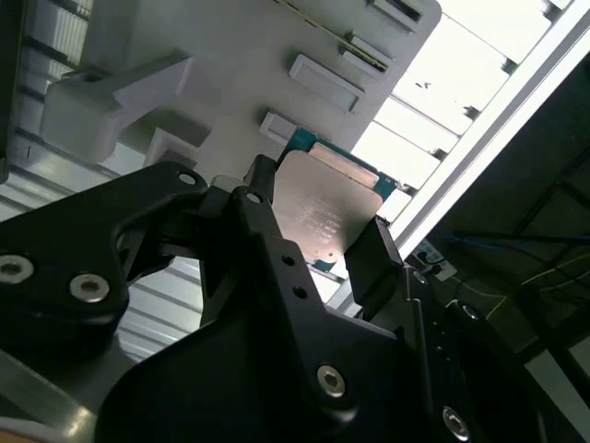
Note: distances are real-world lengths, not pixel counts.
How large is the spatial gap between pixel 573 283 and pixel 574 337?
1.141ft

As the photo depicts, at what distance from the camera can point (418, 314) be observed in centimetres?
9.5

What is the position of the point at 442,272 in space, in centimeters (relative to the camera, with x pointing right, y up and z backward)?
(55.8, -19.9, -136.6)

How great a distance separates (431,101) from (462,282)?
1291mm

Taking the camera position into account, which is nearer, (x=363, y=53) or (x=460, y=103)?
(x=363, y=53)

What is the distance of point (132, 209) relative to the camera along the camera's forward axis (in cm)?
8.3

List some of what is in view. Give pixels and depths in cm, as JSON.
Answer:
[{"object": "cpu", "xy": [324, 208], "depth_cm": 14.2}, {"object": "grey fixture plate", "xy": [231, 55], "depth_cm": 26.9}]

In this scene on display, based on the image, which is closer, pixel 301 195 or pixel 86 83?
pixel 301 195

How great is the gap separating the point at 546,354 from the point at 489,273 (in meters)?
0.536

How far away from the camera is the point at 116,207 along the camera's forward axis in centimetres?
8.0

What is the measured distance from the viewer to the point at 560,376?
1.461 m

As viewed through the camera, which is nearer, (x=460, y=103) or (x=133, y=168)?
(x=460, y=103)

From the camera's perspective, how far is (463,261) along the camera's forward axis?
1.342 meters

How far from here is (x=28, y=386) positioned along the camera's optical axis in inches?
2.01

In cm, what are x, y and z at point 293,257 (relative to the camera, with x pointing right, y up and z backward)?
(0.0, -0.9, -8.8)

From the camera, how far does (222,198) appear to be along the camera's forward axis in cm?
11.1

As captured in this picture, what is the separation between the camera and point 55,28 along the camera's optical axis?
0.269 meters

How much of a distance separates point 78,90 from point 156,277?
272mm
